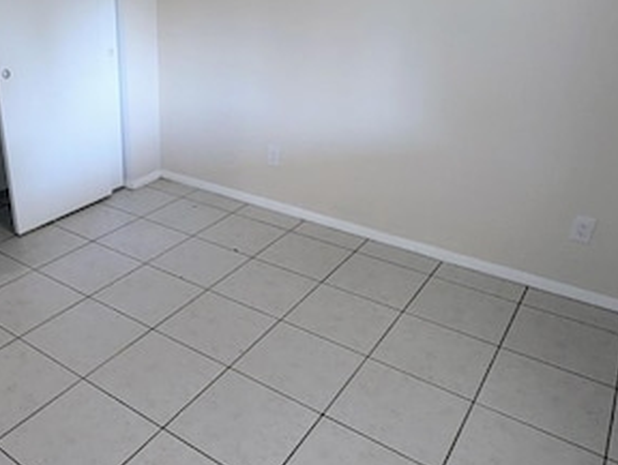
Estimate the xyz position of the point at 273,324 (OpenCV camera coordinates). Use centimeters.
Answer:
(-19, 40, 243)

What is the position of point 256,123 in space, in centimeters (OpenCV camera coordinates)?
(-35, -67, 327)

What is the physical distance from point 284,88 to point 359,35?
514 mm

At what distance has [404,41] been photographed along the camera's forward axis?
2.74 metres

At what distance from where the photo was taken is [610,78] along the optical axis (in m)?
2.49

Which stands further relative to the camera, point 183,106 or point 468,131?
point 183,106

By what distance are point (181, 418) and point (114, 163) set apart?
2024 mm

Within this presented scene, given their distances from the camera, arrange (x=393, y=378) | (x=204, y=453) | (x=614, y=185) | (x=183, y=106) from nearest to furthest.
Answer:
1. (x=204, y=453)
2. (x=393, y=378)
3. (x=614, y=185)
4. (x=183, y=106)

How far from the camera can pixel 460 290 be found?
2867 millimetres

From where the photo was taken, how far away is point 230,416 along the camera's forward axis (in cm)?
193

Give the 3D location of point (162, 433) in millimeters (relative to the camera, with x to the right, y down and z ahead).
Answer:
(-513, 675, 1805)

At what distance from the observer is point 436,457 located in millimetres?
1939

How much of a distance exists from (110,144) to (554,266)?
2.49m

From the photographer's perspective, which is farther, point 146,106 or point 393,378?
point 146,106

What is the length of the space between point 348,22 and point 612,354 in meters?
1.84

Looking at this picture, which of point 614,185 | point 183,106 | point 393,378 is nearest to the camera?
point 393,378

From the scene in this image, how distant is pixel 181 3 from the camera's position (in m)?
3.18

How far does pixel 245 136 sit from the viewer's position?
3340 mm

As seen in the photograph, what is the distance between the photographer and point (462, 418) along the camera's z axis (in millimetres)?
2110

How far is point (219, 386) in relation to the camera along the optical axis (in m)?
2.05

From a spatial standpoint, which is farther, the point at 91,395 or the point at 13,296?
the point at 13,296

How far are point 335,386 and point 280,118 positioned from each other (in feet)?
5.38

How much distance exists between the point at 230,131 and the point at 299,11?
85 cm
